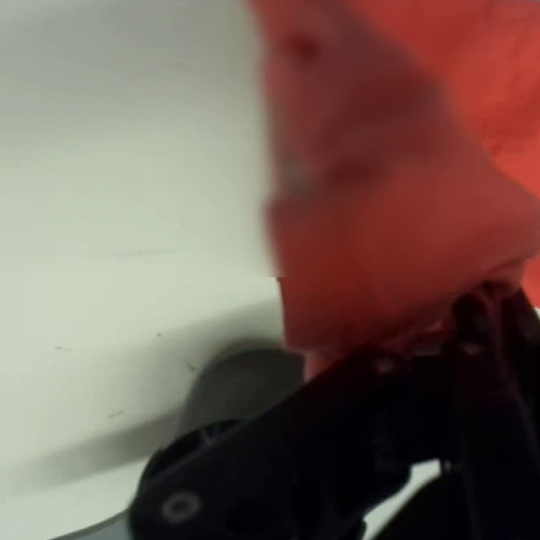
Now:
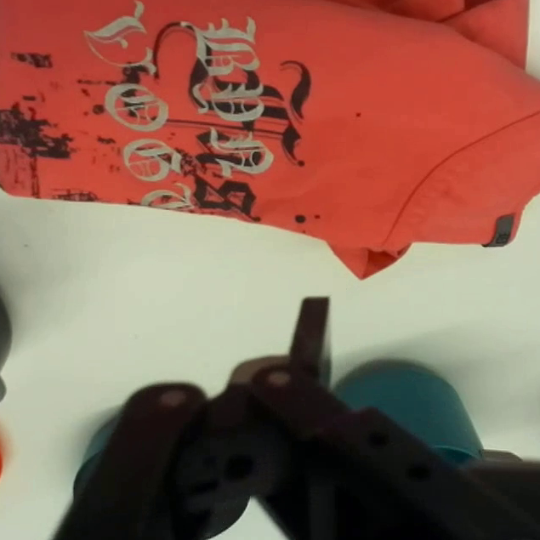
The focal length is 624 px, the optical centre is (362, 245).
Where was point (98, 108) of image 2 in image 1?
hidden
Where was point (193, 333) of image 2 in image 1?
hidden
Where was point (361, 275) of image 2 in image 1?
out of view
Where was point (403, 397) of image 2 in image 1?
out of view
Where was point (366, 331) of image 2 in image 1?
out of view
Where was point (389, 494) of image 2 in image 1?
on the gripper
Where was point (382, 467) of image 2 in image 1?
on the gripper
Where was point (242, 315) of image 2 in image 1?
out of view
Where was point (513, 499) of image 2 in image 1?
on the gripper
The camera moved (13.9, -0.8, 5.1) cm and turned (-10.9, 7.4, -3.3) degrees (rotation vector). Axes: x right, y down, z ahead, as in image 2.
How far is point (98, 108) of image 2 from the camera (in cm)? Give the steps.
Match in image 1: hidden, so can't triangulate
Depth by eye: about 27.1 cm
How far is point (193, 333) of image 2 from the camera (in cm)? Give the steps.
Match in image 1: hidden, so can't triangulate
Depth by eye: about 39.0 cm
